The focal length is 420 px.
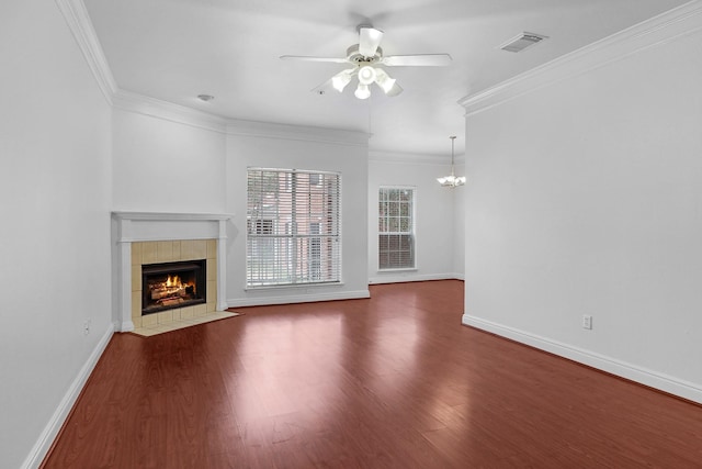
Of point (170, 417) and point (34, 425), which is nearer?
point (34, 425)

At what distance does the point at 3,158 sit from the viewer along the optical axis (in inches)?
72.6

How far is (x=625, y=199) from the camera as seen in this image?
11.5ft

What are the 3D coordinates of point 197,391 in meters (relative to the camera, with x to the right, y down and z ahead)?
(-1.17, 1.20, 3.18)

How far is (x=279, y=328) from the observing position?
5.16 metres

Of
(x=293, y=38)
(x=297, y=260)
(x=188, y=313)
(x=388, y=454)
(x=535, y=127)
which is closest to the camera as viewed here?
(x=388, y=454)

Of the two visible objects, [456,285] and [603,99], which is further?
[456,285]

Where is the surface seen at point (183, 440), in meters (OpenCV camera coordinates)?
(-0.99, 1.22, 2.46)

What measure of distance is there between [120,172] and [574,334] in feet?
17.3

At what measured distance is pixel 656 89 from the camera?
3283 mm

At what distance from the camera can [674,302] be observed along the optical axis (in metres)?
3.18

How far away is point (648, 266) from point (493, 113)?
7.94ft

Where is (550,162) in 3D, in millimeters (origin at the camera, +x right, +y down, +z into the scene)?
(2010, -731, 4199)

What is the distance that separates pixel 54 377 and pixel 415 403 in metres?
2.33

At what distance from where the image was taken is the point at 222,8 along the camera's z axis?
3.04 meters

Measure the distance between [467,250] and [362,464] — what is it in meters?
3.65

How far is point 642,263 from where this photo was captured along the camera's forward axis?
339 cm

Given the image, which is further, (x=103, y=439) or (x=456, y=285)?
(x=456, y=285)

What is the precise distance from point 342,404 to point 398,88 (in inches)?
103

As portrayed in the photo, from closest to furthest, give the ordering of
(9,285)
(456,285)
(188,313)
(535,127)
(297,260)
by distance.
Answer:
1. (9,285)
2. (535,127)
3. (188,313)
4. (297,260)
5. (456,285)

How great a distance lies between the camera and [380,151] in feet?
29.8

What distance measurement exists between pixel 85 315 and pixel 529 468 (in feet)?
11.1

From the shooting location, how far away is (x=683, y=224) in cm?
312
